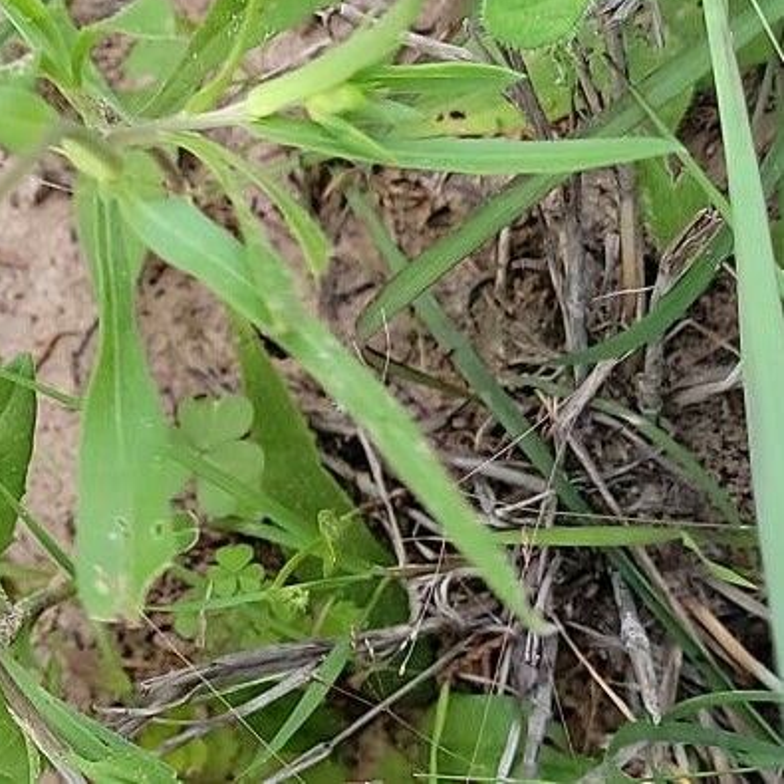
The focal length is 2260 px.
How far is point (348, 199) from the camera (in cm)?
33.5
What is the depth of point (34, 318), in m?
0.35
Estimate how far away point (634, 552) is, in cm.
31.9
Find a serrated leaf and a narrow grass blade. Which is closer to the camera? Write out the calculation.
Serrated leaf: at (120, 435), depth ≈ 25.5 cm
Narrow grass blade: at (540, 453), depth ≈ 31.9 cm
Depths: 25.5 < 31.9
Closer: serrated leaf
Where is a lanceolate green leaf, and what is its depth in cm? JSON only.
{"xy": [328, 370], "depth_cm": 23.2}
